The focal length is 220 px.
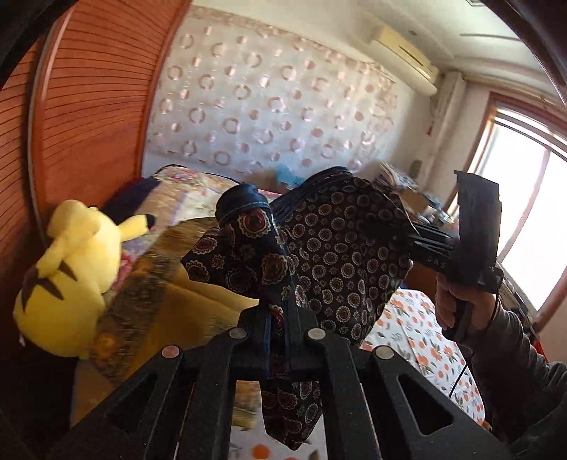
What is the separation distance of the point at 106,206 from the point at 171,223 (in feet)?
0.910

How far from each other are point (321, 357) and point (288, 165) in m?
1.975

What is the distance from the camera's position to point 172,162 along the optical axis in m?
1.717

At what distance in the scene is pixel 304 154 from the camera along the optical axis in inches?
73.71

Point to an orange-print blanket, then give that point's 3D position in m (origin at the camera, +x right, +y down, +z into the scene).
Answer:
(425, 340), at (0.321, 0.223, 0.357)

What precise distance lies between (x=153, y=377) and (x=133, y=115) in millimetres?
962

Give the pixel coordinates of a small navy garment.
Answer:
(340,255)

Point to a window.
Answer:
[525,219]

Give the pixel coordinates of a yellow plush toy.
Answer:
(71, 276)

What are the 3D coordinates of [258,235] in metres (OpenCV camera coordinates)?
(-0.010, -0.001, 0.108)

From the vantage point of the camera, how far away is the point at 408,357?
11.98 inches

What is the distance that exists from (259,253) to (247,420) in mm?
154

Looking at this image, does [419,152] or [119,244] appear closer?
[119,244]

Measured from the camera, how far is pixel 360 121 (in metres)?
1.701

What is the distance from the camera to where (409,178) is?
1.842 m

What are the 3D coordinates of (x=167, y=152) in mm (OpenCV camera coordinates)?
(-979, -760, 1657)

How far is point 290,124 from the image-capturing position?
5.582 feet

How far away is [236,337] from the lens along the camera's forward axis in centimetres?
7.6

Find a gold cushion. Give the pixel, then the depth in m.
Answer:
(170, 304), 0.187 m

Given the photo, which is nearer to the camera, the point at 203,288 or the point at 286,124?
the point at 203,288

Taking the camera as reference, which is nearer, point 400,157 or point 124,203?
point 124,203

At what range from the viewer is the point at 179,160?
5.639 ft
